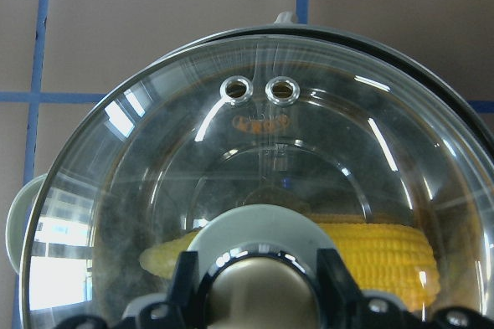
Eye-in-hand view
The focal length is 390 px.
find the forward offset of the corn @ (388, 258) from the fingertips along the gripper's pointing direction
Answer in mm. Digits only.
50
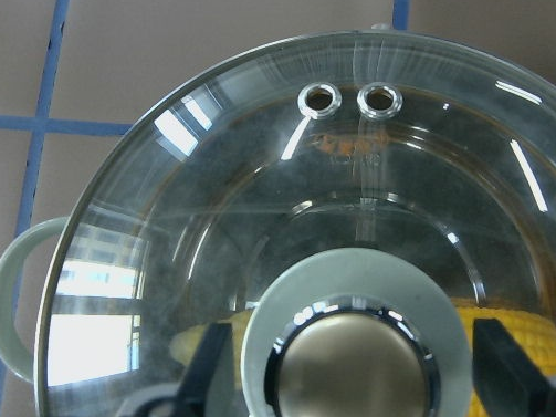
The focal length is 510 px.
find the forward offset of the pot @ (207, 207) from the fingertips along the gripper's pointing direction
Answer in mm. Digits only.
39
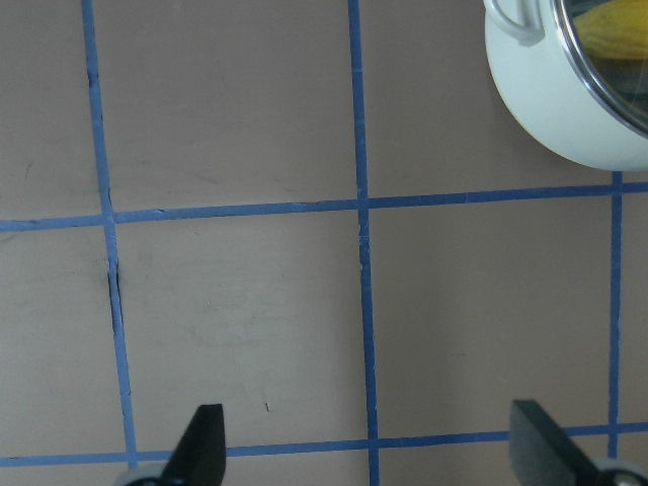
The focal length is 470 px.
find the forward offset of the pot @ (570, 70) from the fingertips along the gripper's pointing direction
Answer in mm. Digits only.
157
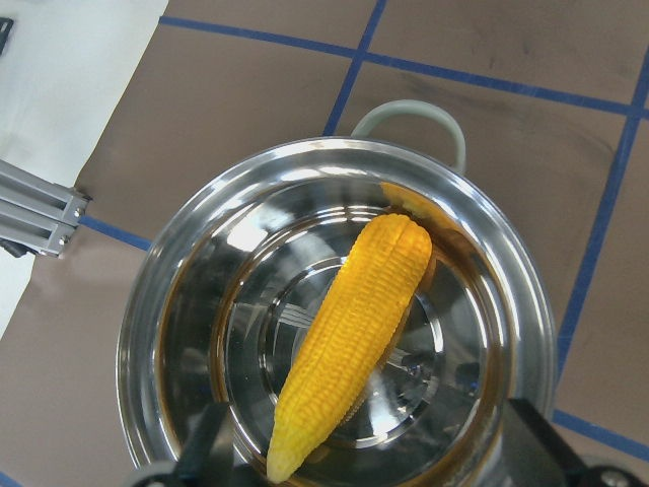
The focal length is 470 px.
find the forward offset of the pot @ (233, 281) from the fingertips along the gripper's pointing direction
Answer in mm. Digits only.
183
